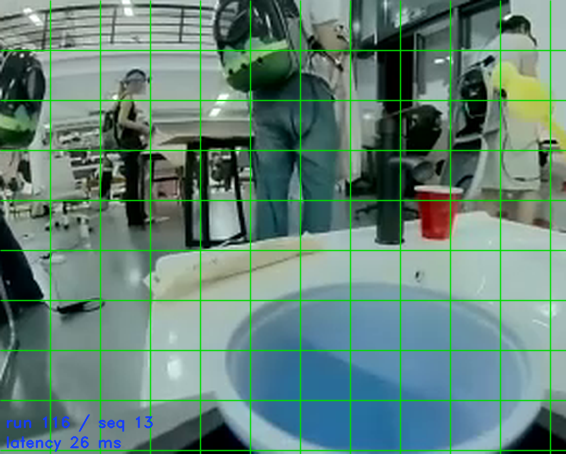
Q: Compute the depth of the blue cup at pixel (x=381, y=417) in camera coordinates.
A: roughly 10cm
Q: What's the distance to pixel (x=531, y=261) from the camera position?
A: roughly 31cm
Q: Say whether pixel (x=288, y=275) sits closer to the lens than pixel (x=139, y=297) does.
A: yes
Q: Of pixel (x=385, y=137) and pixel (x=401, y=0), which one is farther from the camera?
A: pixel (x=401, y=0)
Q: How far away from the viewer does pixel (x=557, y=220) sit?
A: roughly 126cm
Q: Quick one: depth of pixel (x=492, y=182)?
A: roughly 130cm
